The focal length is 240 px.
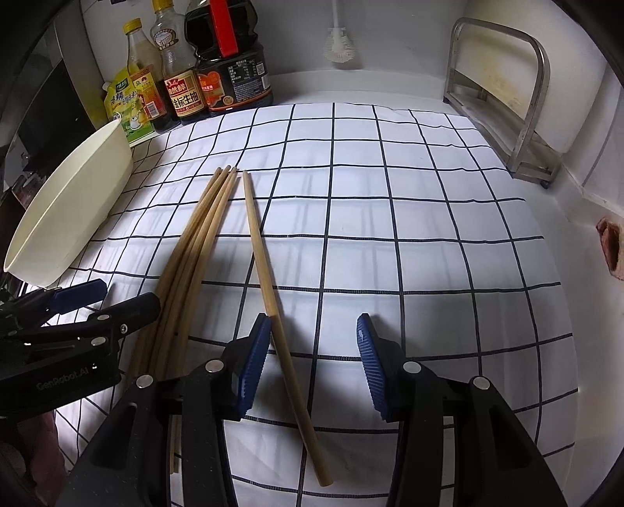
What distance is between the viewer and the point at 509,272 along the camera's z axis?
12.3cm

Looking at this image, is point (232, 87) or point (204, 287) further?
point (232, 87)

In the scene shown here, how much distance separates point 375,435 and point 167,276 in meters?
0.163

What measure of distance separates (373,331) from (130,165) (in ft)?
1.131

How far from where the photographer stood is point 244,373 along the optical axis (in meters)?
0.075

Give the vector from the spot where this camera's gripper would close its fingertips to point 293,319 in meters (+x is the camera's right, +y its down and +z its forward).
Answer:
(-0.012, -0.007, 0.003)

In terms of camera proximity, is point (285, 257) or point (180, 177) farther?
point (180, 177)

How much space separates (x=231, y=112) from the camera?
0.877 ft

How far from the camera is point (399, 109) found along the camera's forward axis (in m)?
0.230

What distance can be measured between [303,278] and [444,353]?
93 mm

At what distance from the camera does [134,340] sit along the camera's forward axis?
0.427 feet

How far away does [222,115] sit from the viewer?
0.254m

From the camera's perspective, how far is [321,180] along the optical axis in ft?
0.618

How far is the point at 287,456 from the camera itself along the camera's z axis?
92mm

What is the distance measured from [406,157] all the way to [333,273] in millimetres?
135

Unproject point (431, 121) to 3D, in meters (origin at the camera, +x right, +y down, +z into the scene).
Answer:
(0.136, -0.166, 0.214)

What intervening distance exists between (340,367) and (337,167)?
159 mm

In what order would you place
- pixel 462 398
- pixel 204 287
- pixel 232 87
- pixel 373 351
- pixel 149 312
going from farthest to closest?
pixel 232 87
pixel 204 287
pixel 149 312
pixel 373 351
pixel 462 398

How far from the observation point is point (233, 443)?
0.316ft

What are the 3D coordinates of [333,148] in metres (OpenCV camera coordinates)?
(0.019, -0.110, 0.206)

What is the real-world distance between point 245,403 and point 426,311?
0.346ft

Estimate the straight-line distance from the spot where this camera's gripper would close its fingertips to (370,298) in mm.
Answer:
37

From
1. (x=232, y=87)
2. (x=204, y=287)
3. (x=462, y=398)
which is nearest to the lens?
(x=462, y=398)

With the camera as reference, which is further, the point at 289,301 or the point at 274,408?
the point at 289,301

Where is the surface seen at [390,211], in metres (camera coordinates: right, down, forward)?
(0.056, -0.039, 0.165)

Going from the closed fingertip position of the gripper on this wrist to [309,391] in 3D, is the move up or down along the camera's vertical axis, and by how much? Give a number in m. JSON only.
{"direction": "down", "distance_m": 0.027}

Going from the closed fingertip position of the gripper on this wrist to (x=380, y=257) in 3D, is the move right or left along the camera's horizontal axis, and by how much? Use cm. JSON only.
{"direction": "right", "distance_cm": 4.1}
